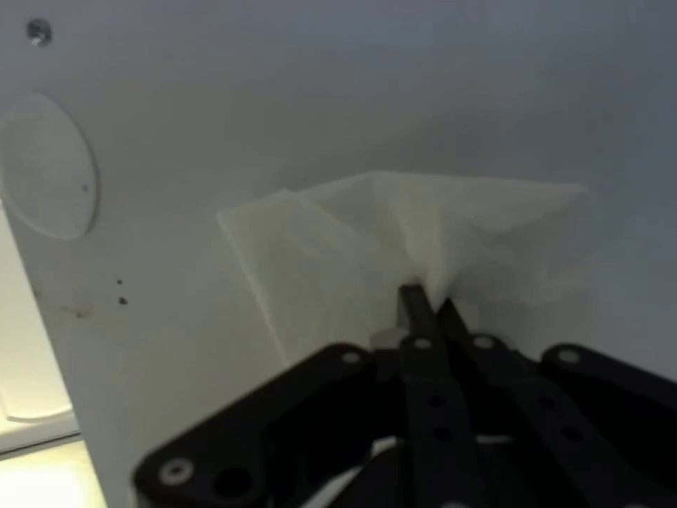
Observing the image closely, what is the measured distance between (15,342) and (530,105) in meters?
1.676

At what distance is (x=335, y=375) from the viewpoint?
0.110 metres

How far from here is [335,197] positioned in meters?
0.187

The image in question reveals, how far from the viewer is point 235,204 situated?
0.201m

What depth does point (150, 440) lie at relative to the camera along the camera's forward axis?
0.226 metres

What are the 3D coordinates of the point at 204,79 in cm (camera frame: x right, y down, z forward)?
(-4.9, -6.4, 19.0)

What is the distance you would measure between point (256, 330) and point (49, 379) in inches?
61.97

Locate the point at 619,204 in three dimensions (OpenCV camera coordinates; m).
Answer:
(0.107, -0.019, 0.199)

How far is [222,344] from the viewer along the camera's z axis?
214mm

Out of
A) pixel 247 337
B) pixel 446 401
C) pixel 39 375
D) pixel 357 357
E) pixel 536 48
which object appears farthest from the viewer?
pixel 39 375

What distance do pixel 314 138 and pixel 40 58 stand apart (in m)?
0.103

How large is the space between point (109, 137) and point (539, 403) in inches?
6.83

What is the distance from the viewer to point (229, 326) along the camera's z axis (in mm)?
212

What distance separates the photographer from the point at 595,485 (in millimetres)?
74

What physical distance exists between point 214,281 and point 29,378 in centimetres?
159.7

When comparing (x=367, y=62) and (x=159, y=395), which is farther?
(x=159, y=395)

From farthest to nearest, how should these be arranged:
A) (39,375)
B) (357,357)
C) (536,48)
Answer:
(39,375)
(536,48)
(357,357)

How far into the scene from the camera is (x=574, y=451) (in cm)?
8.2

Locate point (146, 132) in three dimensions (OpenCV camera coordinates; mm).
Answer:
(-72, -46, 194)

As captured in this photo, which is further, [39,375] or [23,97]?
[39,375]

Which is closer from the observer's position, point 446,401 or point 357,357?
point 446,401

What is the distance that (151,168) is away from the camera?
19.7 cm

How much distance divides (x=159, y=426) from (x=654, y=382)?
7.52 inches
